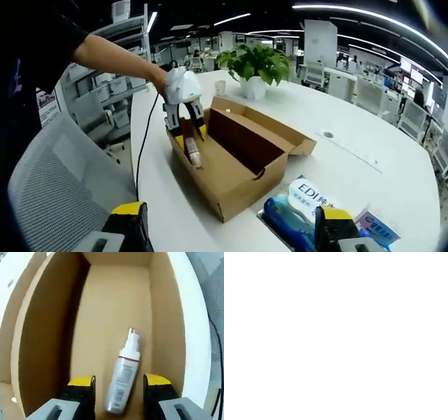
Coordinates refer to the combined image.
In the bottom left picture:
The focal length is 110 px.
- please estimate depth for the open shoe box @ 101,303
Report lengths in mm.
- around 176 mm
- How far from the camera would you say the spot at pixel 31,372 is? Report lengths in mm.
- around 93 mm
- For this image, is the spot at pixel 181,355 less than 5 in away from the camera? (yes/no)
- yes
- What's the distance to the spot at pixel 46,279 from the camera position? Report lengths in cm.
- around 10.6 cm
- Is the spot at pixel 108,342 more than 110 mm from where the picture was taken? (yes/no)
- yes
